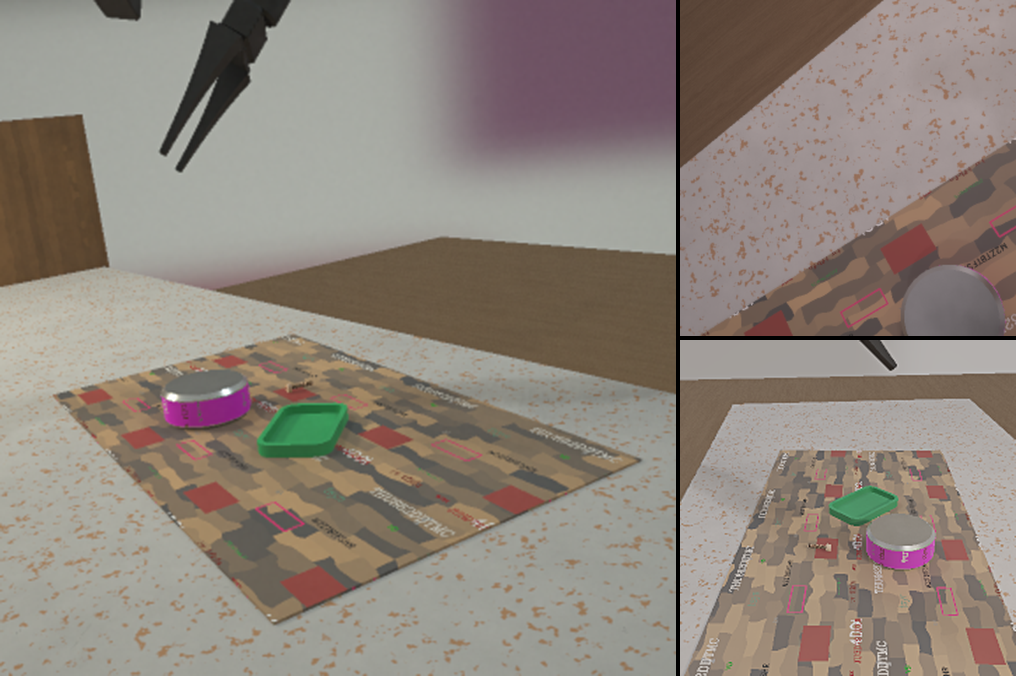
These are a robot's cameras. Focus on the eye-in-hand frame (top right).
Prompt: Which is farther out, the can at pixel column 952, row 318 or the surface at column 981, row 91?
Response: surface at column 981, row 91

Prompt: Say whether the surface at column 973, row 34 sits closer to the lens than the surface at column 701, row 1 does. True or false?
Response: true

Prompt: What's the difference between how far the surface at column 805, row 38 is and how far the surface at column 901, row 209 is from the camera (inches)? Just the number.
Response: 44.0

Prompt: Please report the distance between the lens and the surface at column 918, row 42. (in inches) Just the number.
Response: 17.0

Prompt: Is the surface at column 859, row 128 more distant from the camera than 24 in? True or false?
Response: false

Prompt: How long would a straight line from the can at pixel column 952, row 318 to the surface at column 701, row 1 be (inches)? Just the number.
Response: 68.5

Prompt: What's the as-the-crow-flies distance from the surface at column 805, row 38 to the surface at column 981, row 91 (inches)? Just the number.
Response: 47.8

